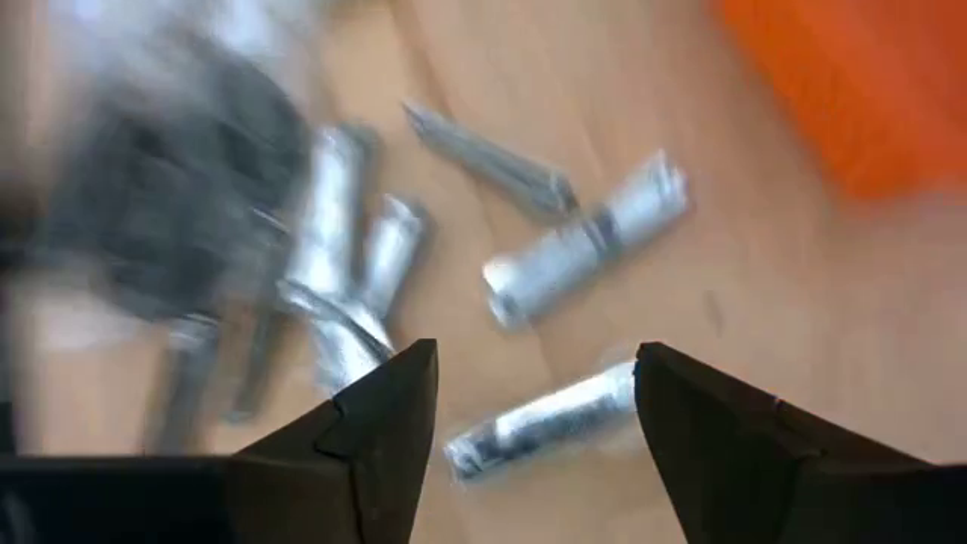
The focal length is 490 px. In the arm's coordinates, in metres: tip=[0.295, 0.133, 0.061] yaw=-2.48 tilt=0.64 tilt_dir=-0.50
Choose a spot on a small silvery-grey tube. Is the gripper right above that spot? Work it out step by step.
Small silvery-grey tube: at (538, 420)
Spot straight below the gripper: (569, 367)
Offset right in the image ≈ -0.011 m
Offset up in the image ≈ -0.018 m
Image right, in the arm's axes = (cos(yaw), sin(yaw)) = (cos(-2.48), sin(-2.48)) = (-0.789, -0.614)
Image up, in the arm's axes = (-sin(yaw), cos(yaw)) = (0.614, -0.789)
Move = offset right × image right + offset up × image up = -0.011 × (-0.789, -0.614) + (-0.018) × (0.614, -0.789) = (-0.002, 0.021) m
Target = tip + move = (0.295, 0.133) + (-0.002, 0.021) = (0.293, 0.154) m
Length of the move = √((-0.002)² + 0.021²) = 0.021 m
Lined up (within 0.02 m)? 0.021 ≥ 0.02, so no
